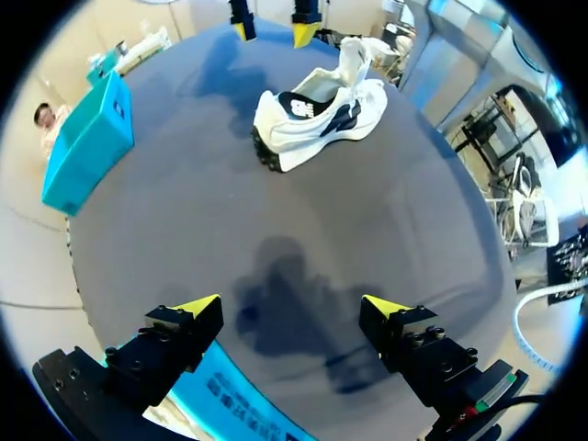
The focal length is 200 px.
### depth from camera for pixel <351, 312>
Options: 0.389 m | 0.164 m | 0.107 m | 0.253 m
0.253 m

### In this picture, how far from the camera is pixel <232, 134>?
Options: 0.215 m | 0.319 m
0.319 m

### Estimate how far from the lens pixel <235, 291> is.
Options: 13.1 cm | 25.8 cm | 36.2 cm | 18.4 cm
25.8 cm

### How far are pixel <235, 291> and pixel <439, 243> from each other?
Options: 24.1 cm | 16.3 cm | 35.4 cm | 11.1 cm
35.4 cm

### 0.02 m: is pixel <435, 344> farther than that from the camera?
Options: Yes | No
Yes

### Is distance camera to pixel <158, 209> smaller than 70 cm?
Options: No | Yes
Yes

